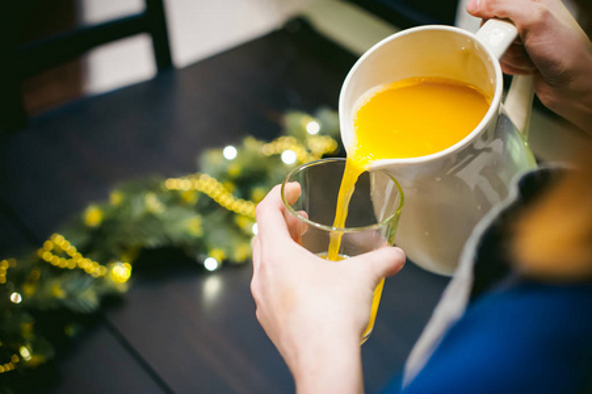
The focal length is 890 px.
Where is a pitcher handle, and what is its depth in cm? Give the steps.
Location: (520, 83)
Endpoints: (494, 19), (527, 137)
Apparent size = √((527 - 494)² + (137 - 19)²) = 123 px
Actual size ≈ 9.2 cm
Depth = focal length · actual size / apparent size = 890 · 9.2 / 123 = 66.6 cm
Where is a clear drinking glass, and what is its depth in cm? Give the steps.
Location: (360, 217)
Endpoints: (307, 163), (383, 283)
Apparent size = √((383 - 307)² + (283 - 163)²) = 142 px
Actual size ≈ 10.5 cm
Depth = focal length · actual size / apparent size = 890 · 10.5 / 142 = 65.8 cm
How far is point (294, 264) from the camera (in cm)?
57.9
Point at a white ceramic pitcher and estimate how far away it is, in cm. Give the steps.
Location: (460, 164)
Endpoints: (446, 28), (452, 272)
Apparent size = √((452 - 446)² + (272 - 28)²) = 244 px
Actual size ≈ 17.1 cm
Depth = focal length · actual size / apparent size = 890 · 17.1 / 244 = 62.4 cm
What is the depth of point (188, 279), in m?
0.95
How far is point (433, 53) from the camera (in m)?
0.65
